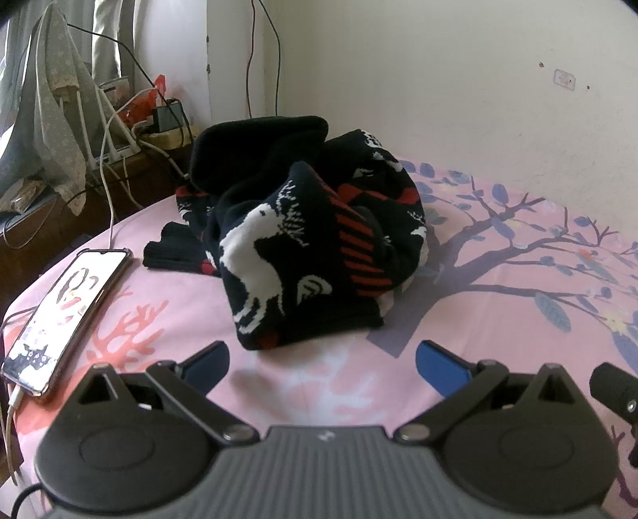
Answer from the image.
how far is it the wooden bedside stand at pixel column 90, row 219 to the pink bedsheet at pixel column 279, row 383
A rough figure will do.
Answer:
48 cm
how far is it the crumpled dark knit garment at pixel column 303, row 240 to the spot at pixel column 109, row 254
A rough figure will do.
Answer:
22 cm
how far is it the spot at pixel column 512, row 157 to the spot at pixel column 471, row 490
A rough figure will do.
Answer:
46 cm
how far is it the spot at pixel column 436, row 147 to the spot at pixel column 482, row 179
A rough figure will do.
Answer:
9 cm
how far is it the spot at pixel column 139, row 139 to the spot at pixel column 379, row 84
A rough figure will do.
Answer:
47 cm
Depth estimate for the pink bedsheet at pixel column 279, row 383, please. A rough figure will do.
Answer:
16 cm
